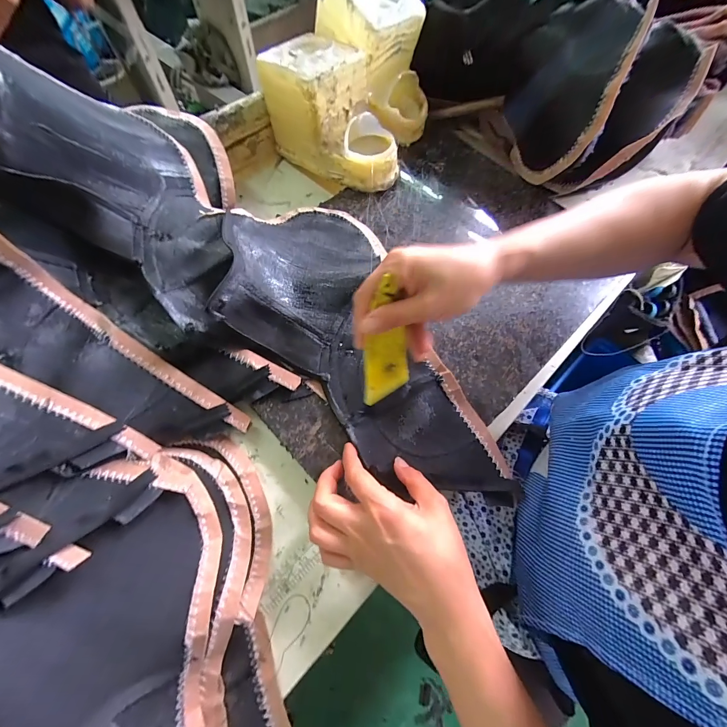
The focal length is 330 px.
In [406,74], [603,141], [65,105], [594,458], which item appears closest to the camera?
[594,458]

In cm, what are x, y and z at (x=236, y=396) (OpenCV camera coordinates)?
(-13.1, 3.4, 33.7)

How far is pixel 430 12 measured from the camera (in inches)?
16.55

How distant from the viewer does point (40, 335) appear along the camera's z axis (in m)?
0.327

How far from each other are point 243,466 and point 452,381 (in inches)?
9.08

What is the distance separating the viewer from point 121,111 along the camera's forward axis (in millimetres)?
398

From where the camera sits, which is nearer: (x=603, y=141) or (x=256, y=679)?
(x=256, y=679)

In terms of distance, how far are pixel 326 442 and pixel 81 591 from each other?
22.2 cm

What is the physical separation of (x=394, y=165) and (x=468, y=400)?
0.329 m

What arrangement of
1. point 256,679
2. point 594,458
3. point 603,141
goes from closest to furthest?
point 594,458
point 256,679
point 603,141

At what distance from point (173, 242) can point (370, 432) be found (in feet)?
0.988

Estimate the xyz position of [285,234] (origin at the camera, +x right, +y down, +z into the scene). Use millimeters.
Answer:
(-99, -164, 413)

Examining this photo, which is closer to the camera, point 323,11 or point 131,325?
point 131,325

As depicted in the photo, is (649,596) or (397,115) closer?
(649,596)

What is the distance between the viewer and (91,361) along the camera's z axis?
0.306 meters

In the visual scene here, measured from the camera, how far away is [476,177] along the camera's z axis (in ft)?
1.557

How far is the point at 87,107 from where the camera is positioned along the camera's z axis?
1.151ft

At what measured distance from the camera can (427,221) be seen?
0.443 meters

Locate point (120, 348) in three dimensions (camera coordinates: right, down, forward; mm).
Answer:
(-238, -15, 319)

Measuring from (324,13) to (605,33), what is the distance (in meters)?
0.343

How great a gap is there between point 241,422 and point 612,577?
1.034 feet

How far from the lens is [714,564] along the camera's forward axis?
0.150m

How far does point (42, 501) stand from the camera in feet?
0.916
